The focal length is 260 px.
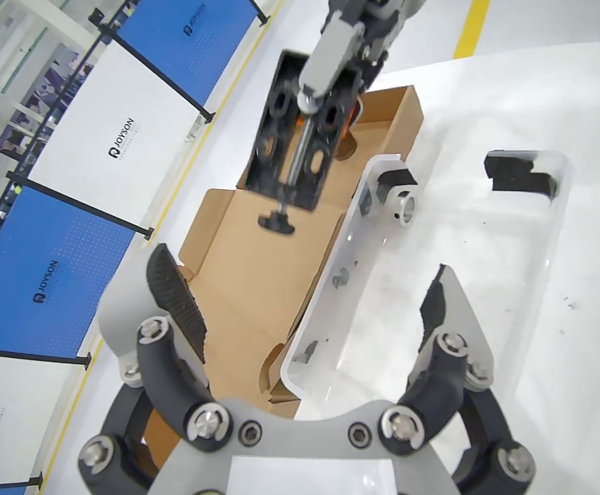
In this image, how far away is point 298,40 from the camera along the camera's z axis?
7.813 ft

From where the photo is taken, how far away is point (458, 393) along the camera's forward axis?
0.221ft

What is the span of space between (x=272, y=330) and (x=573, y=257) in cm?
35.9

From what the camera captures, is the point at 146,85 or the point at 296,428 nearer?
the point at 296,428

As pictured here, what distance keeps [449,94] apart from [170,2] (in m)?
3.219

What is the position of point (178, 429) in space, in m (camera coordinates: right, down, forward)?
(-0.030, 0.044, 0.060)

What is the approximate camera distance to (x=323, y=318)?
1.048 feet

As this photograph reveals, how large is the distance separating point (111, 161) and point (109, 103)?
1.645ft

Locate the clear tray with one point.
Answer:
[321, 281]

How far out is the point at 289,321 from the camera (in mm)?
358

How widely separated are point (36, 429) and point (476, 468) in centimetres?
374.7

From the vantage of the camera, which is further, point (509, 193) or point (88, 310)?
point (88, 310)

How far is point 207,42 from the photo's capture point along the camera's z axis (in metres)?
2.721

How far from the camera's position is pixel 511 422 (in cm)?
22.6

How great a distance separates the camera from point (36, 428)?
7.200ft

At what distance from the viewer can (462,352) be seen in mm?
77

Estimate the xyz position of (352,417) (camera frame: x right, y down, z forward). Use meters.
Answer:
(0.013, 0.042, 0.062)

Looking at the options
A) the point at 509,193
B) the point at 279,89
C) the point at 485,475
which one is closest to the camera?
the point at 485,475
